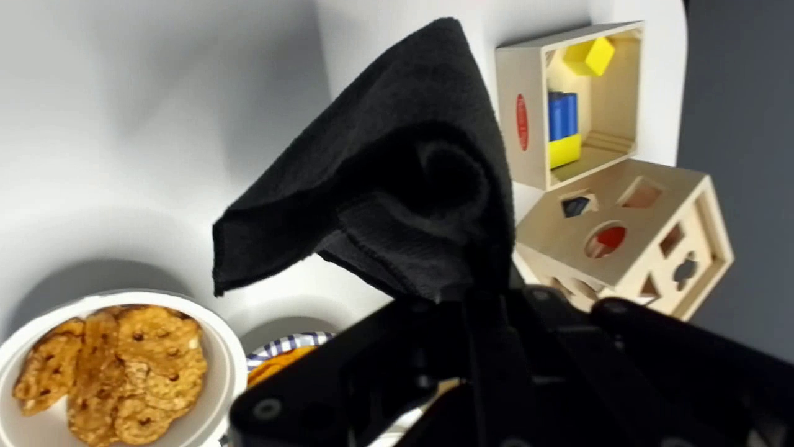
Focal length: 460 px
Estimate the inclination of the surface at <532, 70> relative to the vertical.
2°
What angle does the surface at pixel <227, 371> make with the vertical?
31°
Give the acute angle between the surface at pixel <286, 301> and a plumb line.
90°
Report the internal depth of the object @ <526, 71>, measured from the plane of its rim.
5.6 centimeters
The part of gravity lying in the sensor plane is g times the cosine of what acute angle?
56°
